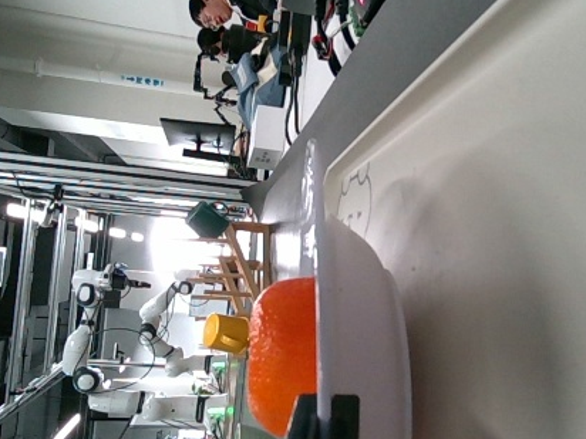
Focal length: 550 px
Determine whether point (x=515, y=166) is positioned at a distance of less than 300 mm from the camera.
Answer:
Yes
Determine whether point (x=558, y=301) is positioned at a distance of less than 170 mm from the camera.
Answer:
Yes
Determine whether point (x=489, y=175) is positioned at a distance of less than 120 mm from the camera.
Answer:
No
Determine whether point (x=477, y=255) is positioned at a distance of less than 400 mm from the camera.
Answer:
Yes
Determine whether point (x=462, y=181) is positioned at a distance of less than 300 mm from the camera.
Answer:
Yes
